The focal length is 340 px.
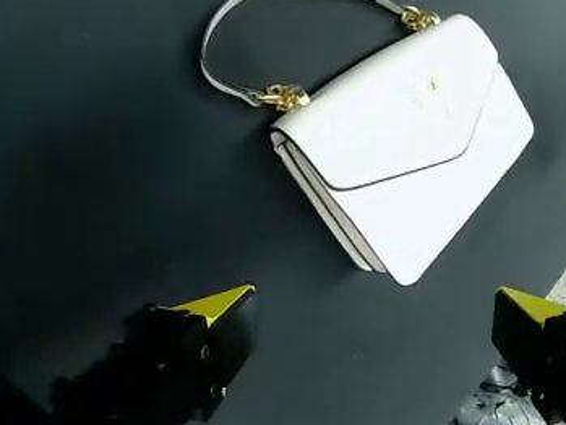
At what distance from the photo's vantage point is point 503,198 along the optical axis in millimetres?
311

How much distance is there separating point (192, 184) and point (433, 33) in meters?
0.21

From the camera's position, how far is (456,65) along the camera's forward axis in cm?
21.7

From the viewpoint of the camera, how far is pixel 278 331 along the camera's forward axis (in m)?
0.26

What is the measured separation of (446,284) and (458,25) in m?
0.24

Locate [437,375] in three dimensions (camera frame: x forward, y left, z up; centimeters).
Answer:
(30.9, -15.0, -17.9)

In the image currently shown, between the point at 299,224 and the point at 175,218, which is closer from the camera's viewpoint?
the point at 175,218

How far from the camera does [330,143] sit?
0.647 ft

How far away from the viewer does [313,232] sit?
257mm

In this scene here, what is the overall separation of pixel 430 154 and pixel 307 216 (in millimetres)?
99

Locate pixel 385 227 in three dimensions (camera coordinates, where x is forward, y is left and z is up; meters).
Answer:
(0.208, -0.063, -0.010)

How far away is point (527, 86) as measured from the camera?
12.28 inches

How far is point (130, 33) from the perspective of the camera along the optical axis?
20.5 centimetres

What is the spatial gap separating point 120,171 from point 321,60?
0.17m

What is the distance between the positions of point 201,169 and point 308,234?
9.1cm

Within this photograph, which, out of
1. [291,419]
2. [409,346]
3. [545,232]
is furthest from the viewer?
[545,232]

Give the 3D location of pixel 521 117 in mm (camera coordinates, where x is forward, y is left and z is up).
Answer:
(242, -208, 83)

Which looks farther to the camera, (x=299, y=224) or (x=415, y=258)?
(x=299, y=224)

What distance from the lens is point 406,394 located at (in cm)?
30.0

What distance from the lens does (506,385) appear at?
3.207 feet

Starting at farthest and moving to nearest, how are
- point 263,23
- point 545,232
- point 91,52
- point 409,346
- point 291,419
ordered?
point 545,232, point 409,346, point 291,419, point 263,23, point 91,52

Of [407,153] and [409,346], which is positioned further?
[409,346]

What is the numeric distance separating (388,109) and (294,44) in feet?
0.30
